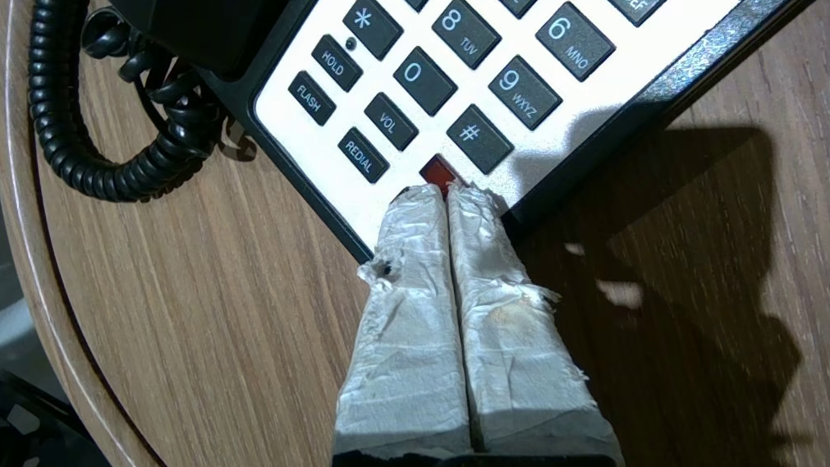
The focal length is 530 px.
Query: How much length does the keypad at pixel column 463, row 29 have? Measure in meters. Digits only.
Result: 0.015
Query: From this vantage point, how far off is the keypad at pixel column 463, row 29? Measure in meters. Digits only.
Result: 0.129
